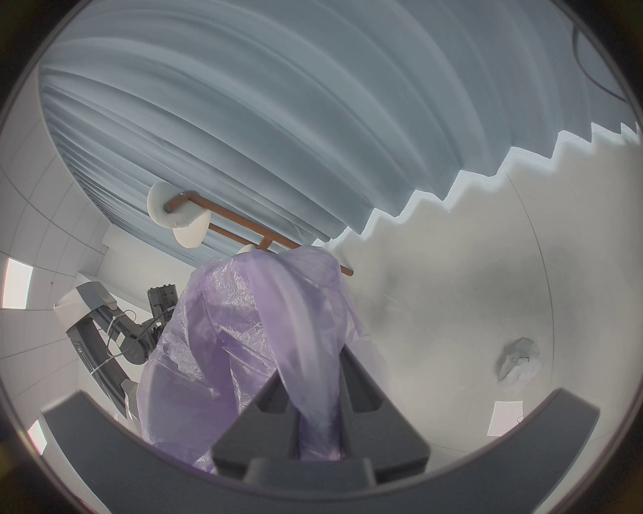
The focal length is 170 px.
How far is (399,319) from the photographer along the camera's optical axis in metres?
0.49

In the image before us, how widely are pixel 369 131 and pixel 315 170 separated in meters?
0.24

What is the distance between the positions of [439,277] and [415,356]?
0.24 m

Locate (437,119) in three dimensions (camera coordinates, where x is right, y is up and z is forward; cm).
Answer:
(32.8, 39.0, 34.6)

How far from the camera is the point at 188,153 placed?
0.55m

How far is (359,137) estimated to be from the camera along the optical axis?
1.531 feet

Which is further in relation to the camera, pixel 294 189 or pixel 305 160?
pixel 294 189

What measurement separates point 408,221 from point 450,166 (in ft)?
0.83

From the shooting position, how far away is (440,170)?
17.04 inches

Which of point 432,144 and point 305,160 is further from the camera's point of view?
point 305,160

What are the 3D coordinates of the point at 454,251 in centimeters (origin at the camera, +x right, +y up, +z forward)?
(39.5, 1.9, 43.5)

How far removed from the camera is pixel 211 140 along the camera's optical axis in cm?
51.8

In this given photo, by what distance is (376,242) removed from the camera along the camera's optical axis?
2.353ft

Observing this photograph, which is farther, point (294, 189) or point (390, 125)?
point (294, 189)

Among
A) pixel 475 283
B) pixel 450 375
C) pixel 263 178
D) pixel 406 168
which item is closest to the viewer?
pixel 450 375

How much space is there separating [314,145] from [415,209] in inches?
17.50

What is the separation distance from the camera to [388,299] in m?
0.56

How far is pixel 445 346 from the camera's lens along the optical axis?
0.35 meters

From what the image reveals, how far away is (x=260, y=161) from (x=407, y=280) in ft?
2.10

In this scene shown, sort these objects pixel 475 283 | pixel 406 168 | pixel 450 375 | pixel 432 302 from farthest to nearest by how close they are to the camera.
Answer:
1. pixel 406 168
2. pixel 432 302
3. pixel 475 283
4. pixel 450 375

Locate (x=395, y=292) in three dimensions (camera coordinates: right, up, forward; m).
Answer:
(0.249, -0.118, 0.548)

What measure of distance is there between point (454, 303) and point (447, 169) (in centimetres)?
41.0

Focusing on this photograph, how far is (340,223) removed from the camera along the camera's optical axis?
2.835 ft
